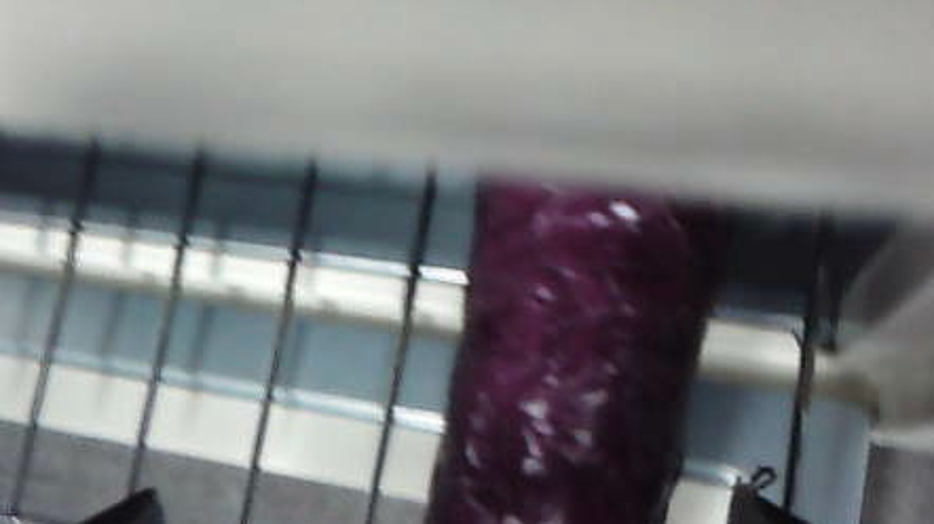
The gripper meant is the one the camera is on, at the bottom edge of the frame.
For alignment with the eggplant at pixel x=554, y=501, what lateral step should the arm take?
0.013 meters to the right

